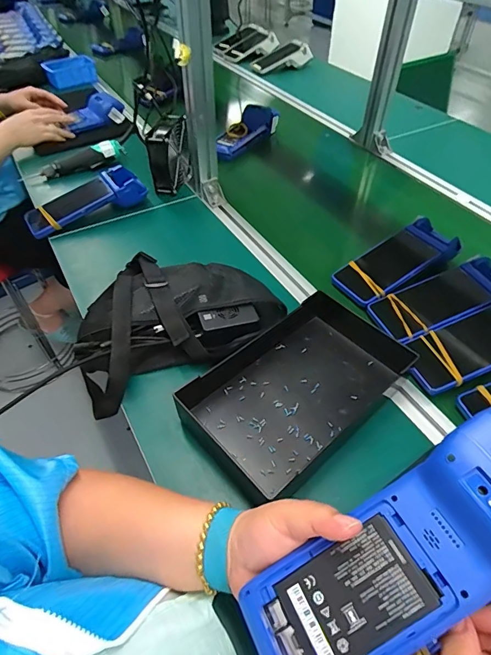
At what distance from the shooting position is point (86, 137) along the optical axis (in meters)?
0.983

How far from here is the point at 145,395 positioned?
1.732 feet

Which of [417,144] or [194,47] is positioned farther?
[417,144]

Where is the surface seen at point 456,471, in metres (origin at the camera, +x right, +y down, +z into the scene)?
(0.128, 0.087, 0.248)

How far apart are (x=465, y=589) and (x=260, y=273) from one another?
702 mm

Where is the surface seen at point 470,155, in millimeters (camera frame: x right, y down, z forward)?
(613, -469, 1118)

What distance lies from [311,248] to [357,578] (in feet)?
3.498

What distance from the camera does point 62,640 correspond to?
22.7cm

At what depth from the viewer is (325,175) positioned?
1.159 m

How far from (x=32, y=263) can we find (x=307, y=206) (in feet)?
2.568

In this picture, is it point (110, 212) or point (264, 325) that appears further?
point (110, 212)

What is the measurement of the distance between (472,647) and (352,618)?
68 millimetres

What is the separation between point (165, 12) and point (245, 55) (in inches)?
27.00

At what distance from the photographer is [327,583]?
0.270 meters

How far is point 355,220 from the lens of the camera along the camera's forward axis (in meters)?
1.184

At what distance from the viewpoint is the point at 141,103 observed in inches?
38.28

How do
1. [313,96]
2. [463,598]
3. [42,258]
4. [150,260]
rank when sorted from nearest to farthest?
[463,598]
[150,260]
[42,258]
[313,96]

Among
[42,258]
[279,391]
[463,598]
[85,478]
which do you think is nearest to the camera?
[463,598]

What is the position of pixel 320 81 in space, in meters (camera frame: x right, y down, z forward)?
(0.260, -0.854, 1.422)

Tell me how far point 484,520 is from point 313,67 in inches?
61.16

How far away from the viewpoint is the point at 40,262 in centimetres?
110.9

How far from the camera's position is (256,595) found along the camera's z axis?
28.2 centimetres
